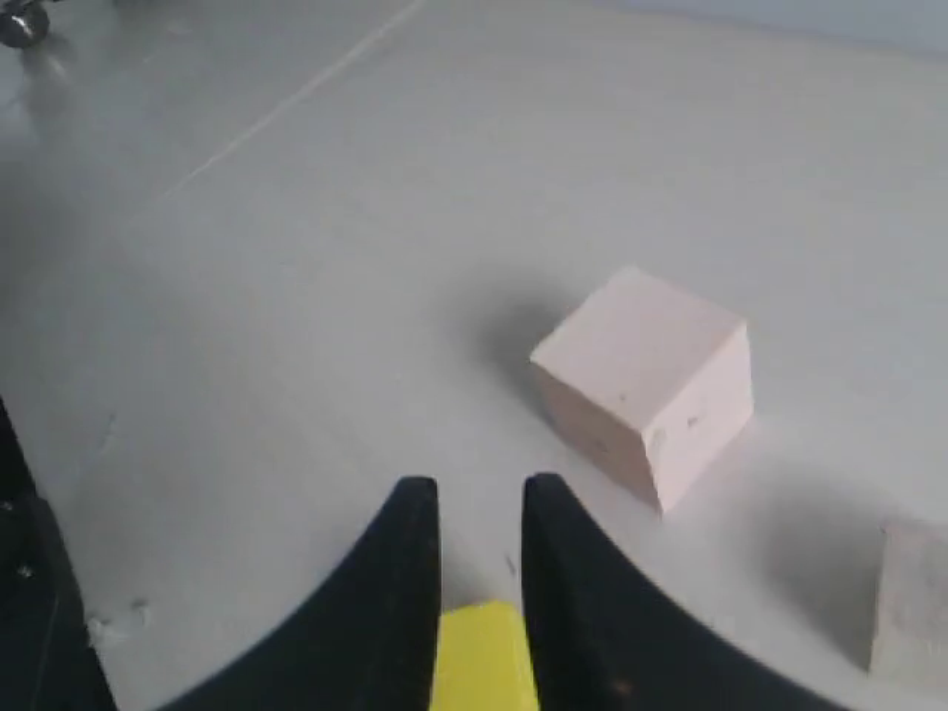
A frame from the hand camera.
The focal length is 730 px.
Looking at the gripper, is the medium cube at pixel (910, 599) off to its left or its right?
Looks like right.
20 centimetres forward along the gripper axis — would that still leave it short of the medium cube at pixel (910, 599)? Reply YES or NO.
NO
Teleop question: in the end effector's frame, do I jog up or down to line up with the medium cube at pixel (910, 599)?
In gripper coordinates, pointing straight at the medium cube at pixel (910, 599) requires the gripper to move down.
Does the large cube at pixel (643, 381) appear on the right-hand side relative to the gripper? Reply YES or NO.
YES
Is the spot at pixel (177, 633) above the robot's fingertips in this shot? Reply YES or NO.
NO.
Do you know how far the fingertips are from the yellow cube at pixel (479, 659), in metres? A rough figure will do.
The fingertips are 0.23 metres from the yellow cube at pixel (479, 659).
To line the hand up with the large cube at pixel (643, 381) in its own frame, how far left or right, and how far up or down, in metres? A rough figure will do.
To center the large cube at pixel (643, 381) on the tool axis, the gripper moves 0.09 metres right and 0.08 metres down.
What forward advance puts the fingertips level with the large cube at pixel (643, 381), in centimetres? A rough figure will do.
Around 23 centimetres to go.
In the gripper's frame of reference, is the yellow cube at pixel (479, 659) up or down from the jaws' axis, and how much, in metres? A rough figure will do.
For the arm to point straight at the yellow cube at pixel (479, 659), its up/down shift in the gripper's frame is 0.18 metres down.
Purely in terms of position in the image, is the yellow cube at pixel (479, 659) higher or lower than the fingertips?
In the image, the yellow cube at pixel (479, 659) appears lower than the fingertips.
